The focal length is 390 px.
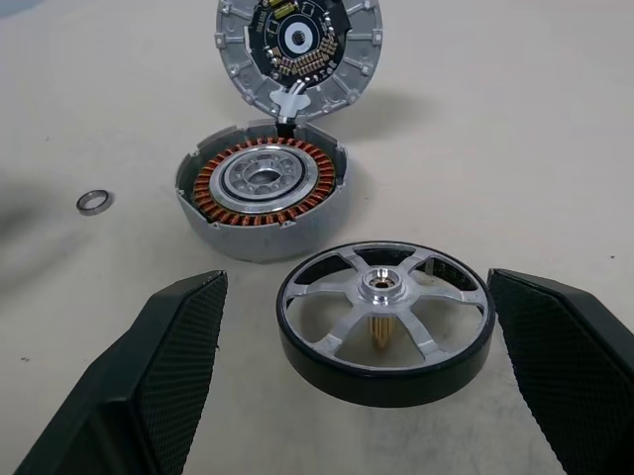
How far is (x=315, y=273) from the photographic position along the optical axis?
0.184m

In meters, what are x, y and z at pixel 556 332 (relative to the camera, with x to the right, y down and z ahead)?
(0.047, 0.018, 0.075)

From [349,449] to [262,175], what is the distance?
0.465 feet

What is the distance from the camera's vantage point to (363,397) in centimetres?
13.1

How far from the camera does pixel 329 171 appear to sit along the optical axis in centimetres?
21.9

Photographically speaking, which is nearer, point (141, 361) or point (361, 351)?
point (141, 361)

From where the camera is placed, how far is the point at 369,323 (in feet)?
0.544

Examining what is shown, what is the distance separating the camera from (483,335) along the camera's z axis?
0.134 m

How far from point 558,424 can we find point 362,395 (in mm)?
66

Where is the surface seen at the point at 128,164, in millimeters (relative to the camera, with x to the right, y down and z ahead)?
(-130, -53, 275)

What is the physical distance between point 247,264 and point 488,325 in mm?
120

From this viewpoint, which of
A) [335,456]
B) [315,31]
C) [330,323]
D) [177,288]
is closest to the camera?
[177,288]

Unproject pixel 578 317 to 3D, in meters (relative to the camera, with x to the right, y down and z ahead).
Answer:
(0.048, 0.014, 0.070)

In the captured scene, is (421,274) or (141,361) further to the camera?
(421,274)

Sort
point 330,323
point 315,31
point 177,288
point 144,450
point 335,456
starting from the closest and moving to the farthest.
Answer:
point 144,450 < point 177,288 < point 335,456 < point 330,323 < point 315,31

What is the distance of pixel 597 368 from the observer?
0.064 meters

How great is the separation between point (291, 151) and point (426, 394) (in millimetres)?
154

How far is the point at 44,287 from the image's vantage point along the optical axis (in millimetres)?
208

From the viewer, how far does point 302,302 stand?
18.9 centimetres

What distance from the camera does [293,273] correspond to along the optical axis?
174 millimetres

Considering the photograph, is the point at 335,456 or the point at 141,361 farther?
the point at 335,456

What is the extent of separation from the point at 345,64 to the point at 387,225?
0.315ft
